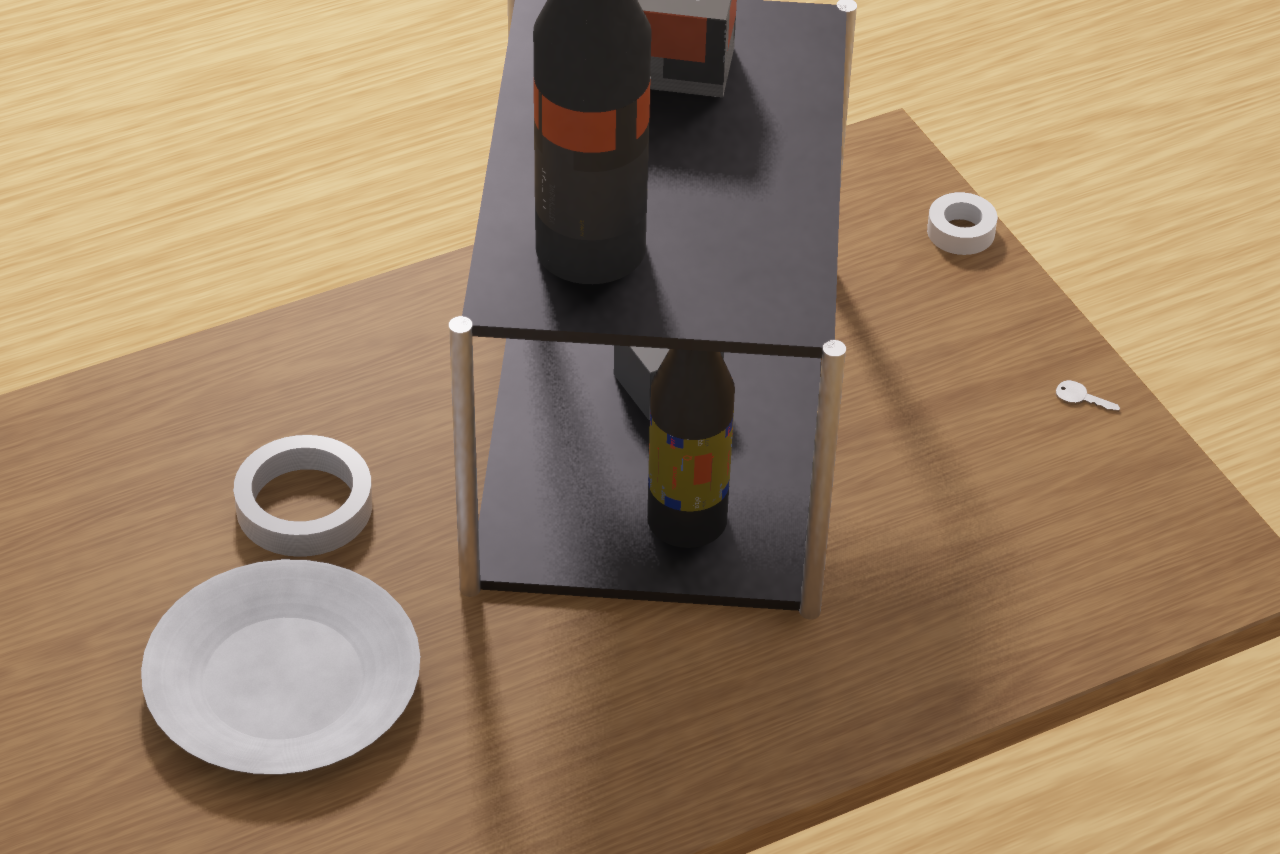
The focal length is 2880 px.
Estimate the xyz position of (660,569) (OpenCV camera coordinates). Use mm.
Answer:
(15, 105, 2122)

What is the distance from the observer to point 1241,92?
363.5 cm

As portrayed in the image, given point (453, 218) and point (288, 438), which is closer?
point (288, 438)

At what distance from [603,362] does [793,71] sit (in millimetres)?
296

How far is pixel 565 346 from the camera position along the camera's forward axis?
2.285 meters

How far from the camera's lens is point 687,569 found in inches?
83.55

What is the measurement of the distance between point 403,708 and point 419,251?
4.746 ft

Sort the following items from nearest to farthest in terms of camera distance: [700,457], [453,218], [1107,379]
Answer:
[700,457] → [1107,379] → [453,218]

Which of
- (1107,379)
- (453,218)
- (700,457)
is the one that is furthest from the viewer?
(453,218)

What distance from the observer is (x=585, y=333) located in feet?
6.314

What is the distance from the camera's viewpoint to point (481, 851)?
1955mm

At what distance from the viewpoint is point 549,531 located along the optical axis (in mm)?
2146

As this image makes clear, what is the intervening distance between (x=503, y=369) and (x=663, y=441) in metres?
0.240

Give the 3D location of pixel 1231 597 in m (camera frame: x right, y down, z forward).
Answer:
(0.436, 0.126, 2.126)

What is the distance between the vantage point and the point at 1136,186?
3505mm

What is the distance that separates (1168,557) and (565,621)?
454mm

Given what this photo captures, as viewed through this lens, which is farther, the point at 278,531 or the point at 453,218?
the point at 453,218

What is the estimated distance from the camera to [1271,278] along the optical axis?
3394 millimetres

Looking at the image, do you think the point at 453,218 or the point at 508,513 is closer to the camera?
the point at 508,513

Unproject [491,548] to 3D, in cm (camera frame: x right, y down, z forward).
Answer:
(-11.0, 9.0, 213.3)

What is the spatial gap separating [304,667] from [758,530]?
353 mm

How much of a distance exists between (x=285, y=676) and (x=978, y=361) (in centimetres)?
62.0

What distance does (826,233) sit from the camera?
78.62 inches
